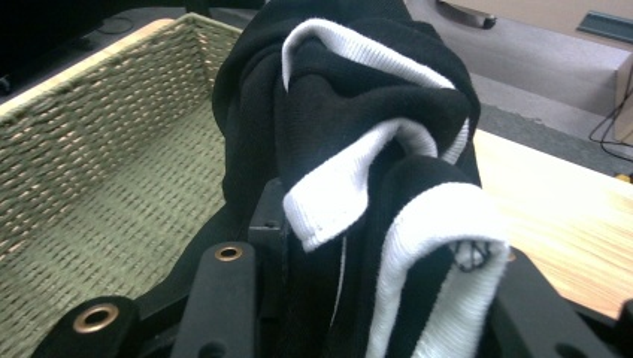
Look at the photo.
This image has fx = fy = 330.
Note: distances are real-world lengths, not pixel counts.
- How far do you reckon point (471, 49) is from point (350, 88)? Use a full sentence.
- distance from point (471, 49) to point (350, 88) is roughly 187.5 cm
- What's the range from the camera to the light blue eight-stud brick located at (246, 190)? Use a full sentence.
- I don't see the light blue eight-stud brick anywhere in the frame.
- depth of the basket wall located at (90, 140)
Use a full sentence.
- The distance from the camera to the basket wall located at (90, 140) comes out to 33.1 cm.
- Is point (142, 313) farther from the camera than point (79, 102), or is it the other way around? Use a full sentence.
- Checking point (142, 313) against point (79, 102), the farther from the camera turns out to be point (79, 102).
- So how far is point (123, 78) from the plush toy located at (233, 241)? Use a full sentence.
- I can't see the plush toy here.
